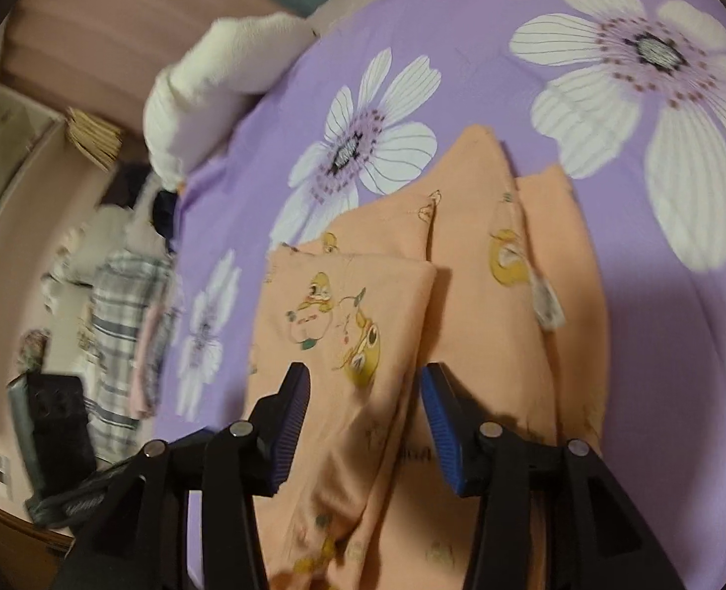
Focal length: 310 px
**Work out how far the spot at pixel (190, 372) is from the camera's viewpoint. I need it in meters. Leave out the unit.**
0.414

**quick q: the spot at pixel (547, 408) under 0.035m from the cam?**
no

**The spot at pixel (317, 207): more than 0.6m from the lens or not?**
no

**How much depth separates the spot at pixel (356, 121) from the spot at pixel (212, 211)? I need it in meters. Leave out the unit.**
0.257

**The spot at pixel (193, 192) or the spot at pixel (273, 115), farther from camera?**
spot at pixel (193, 192)

**Taking depth into account, what's the distance between the spot at pixel (193, 192) and the spot at pixel (547, 408)? I need it in meters. Leave out the unit.**
0.673

